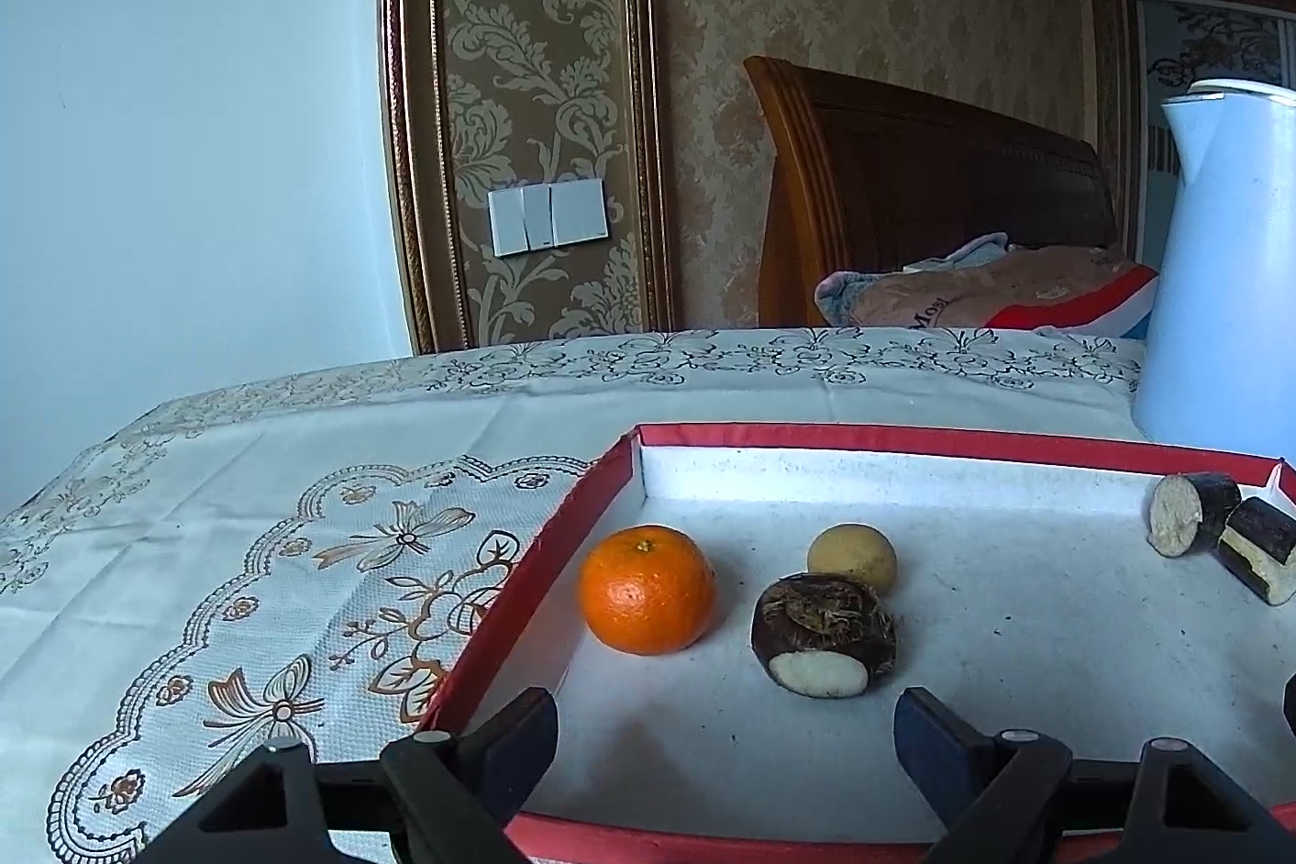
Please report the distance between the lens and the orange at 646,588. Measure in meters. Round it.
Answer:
Roughly 0.20 meters from the viewpoint.
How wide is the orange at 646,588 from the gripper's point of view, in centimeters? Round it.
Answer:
Close to 4 centimeters.
